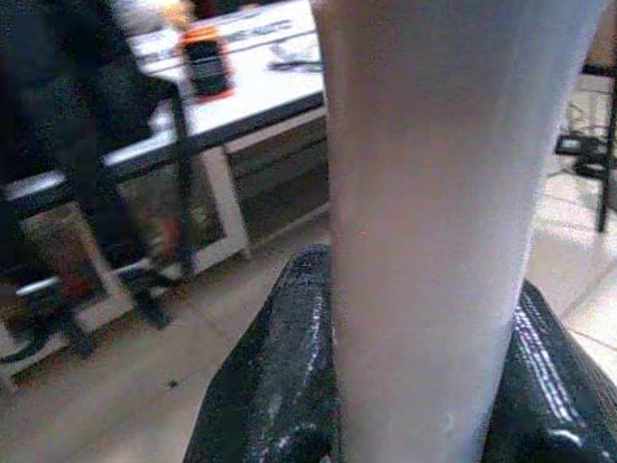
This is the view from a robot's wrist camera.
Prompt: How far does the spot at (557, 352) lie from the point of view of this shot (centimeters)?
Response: 6.0 cm

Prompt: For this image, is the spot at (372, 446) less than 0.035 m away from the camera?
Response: No

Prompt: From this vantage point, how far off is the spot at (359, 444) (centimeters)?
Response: 6.6 cm

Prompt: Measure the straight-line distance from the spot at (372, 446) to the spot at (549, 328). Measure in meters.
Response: 0.027 m

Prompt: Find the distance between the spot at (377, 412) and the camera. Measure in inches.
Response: 2.5 in

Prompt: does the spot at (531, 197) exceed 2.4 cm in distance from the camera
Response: Yes

